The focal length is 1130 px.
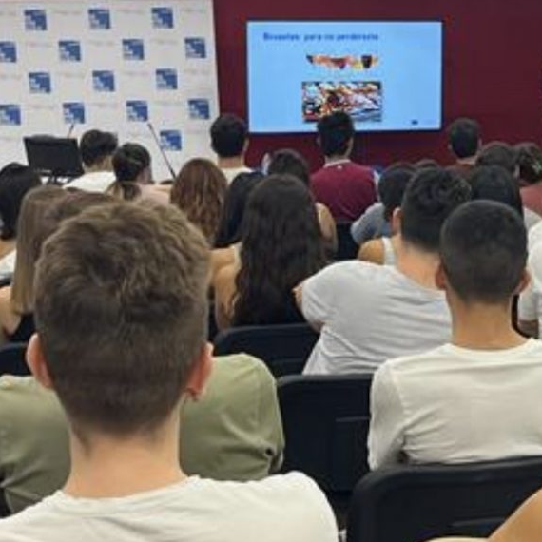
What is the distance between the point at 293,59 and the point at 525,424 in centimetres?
766

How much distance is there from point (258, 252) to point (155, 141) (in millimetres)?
5867

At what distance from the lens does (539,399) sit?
7.22ft

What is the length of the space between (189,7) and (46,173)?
2.40 m

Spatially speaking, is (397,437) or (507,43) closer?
(397,437)

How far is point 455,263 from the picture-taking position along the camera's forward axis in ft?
7.71

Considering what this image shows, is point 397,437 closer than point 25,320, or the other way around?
point 397,437

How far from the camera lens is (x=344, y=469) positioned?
8.80ft

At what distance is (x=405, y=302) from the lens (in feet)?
9.50

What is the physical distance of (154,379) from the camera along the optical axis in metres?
1.20

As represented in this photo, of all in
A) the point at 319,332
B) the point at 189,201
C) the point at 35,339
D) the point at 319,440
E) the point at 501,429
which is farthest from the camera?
the point at 189,201

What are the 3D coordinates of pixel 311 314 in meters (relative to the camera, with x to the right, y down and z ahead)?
(0.11, 0.12, 3.06)

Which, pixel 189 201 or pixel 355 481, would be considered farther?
pixel 189 201

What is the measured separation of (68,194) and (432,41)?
723cm

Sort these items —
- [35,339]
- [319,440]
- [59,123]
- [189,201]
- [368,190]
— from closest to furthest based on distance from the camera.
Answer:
1. [35,339]
2. [319,440]
3. [189,201]
4. [368,190]
5. [59,123]

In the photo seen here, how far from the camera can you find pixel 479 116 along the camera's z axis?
10.4m

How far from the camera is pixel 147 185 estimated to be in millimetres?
5587

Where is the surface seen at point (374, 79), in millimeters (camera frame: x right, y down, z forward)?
(881, -1636, 9709)

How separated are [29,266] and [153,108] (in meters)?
6.14

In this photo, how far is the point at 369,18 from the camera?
9.92 meters

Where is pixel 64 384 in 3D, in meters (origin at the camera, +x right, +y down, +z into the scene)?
(-0.22, 0.12, 1.21)

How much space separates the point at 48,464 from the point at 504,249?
1022 millimetres

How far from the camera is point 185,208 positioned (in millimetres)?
4821
